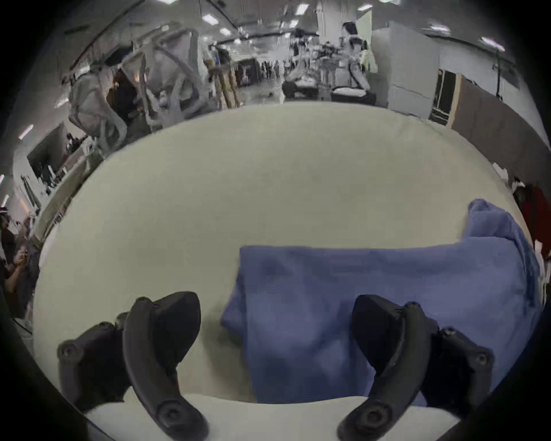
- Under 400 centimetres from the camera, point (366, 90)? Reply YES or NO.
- YES
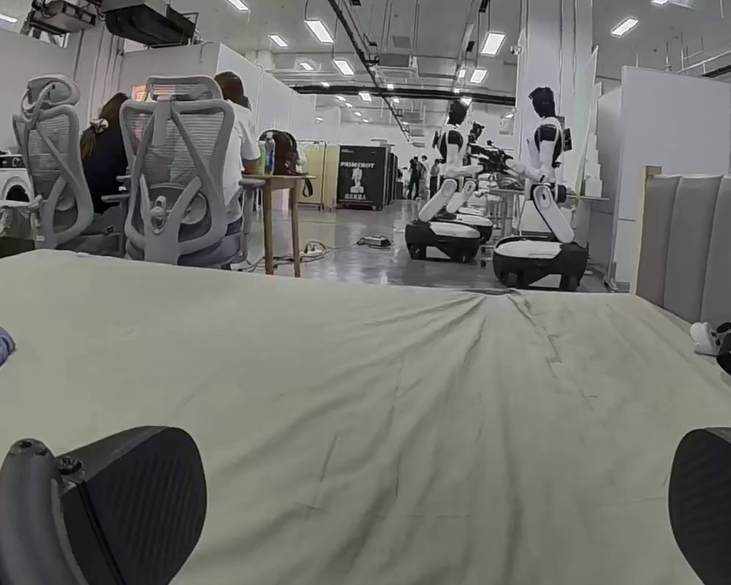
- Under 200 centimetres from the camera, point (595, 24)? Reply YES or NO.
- NO
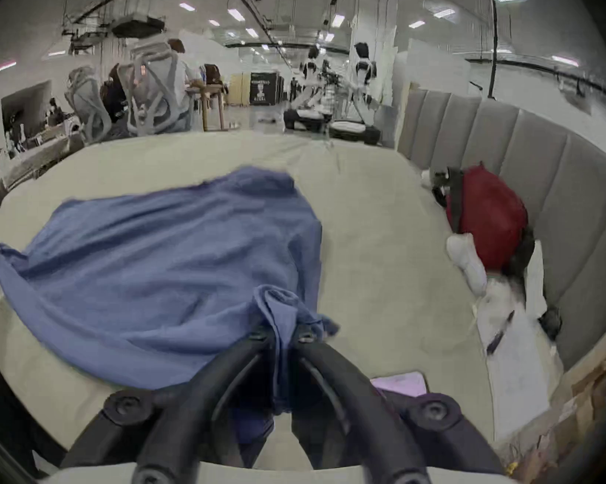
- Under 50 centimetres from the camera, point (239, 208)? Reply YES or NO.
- YES
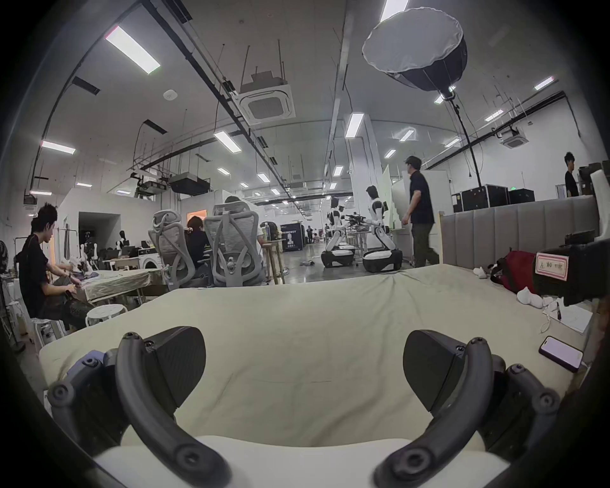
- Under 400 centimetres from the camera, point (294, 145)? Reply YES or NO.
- NO
